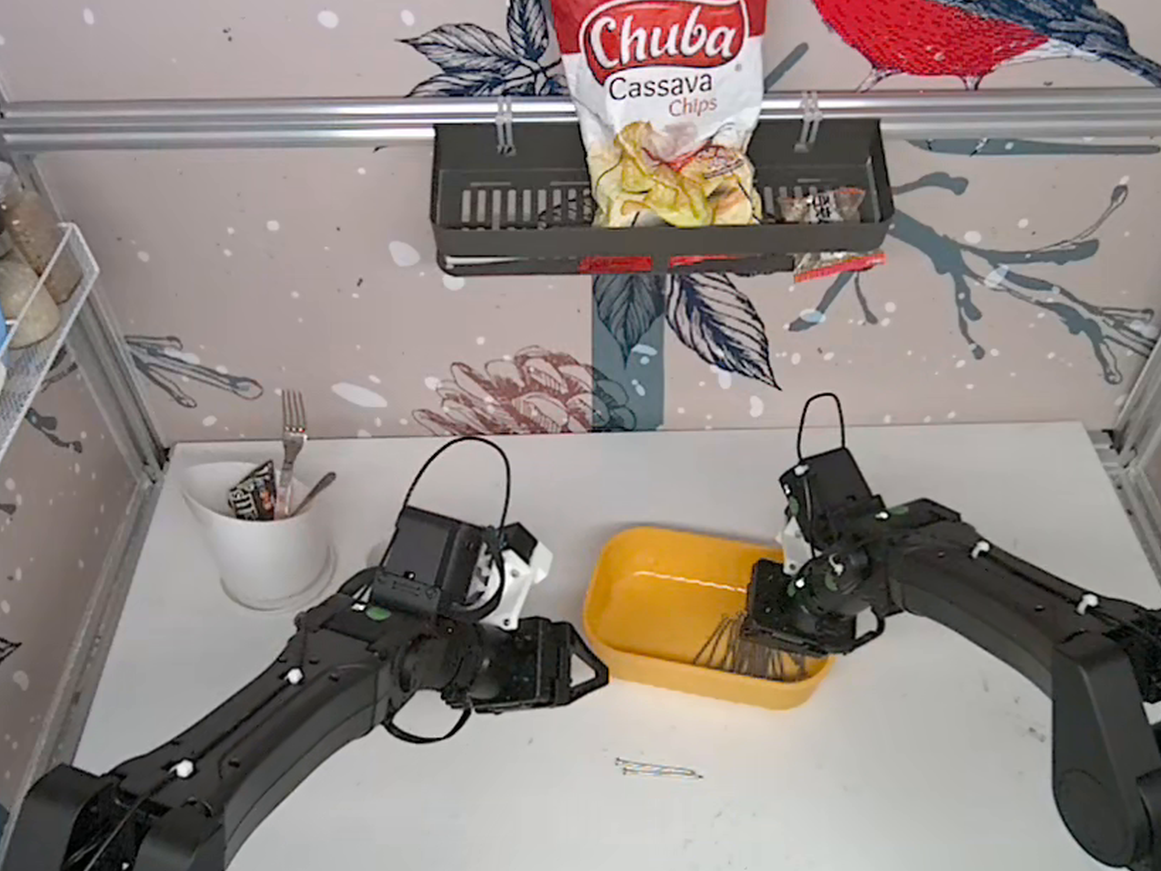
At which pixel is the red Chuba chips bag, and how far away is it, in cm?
(672, 119), 85.2 cm
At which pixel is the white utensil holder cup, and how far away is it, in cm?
(265, 559), 101.9 cm
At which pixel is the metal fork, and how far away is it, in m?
(289, 406), 1.073 m
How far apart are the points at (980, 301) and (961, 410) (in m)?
0.140
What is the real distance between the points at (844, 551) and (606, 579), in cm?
34.8
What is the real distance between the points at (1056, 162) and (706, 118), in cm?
41.7
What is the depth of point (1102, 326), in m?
1.199
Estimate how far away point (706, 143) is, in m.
0.876
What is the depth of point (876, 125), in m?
0.925
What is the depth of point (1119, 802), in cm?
54.3
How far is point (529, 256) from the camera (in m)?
0.928
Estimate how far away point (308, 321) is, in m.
1.163
